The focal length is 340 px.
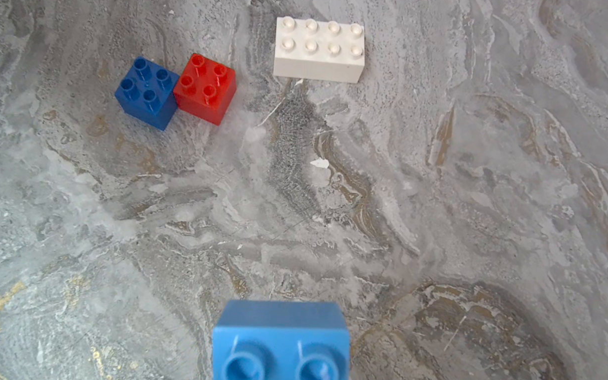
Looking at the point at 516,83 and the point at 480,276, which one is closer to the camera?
the point at 480,276

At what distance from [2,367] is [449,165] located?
0.31m

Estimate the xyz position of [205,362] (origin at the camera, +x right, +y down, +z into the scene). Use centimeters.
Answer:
(-6.0, 9.7, 19.0)

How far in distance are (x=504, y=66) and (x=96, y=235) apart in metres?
0.33

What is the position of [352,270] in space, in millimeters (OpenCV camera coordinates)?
(31, 51, 221)

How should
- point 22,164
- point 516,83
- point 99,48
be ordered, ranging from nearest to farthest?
point 22,164 < point 99,48 < point 516,83

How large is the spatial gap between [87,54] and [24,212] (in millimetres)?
116

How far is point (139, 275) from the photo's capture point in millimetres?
201

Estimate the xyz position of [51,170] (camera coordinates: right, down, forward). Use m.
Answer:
(-0.169, -0.012, 0.215)

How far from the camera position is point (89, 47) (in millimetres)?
248

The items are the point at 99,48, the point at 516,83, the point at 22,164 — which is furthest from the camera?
the point at 516,83

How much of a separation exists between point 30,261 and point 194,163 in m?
0.12

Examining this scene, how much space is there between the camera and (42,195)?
20.8cm

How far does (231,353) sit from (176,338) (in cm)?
14.3

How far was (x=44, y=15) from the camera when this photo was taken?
0.25 metres

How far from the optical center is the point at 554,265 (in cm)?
24.2

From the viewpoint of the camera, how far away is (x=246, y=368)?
7.6cm

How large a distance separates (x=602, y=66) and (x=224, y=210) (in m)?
0.33

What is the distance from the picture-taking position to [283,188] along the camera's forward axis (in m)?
0.23

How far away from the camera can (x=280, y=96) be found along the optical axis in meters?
0.26

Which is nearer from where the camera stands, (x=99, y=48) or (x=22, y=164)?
(x=22, y=164)

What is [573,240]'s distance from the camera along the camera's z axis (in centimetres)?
25.0
